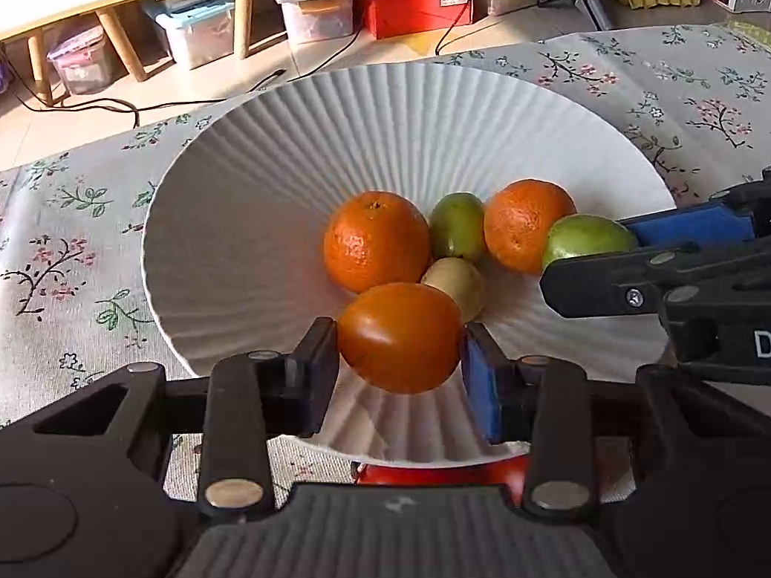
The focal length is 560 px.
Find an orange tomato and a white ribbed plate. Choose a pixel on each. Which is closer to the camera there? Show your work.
Orange tomato: pixel (397, 333), depth ≈ 13.5 cm
White ribbed plate: pixel (235, 275), depth ≈ 19.6 cm
Depths: 13.5 < 19.6
Closer: orange tomato
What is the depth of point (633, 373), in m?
0.15
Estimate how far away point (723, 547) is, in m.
0.04
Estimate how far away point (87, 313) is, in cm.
21.2
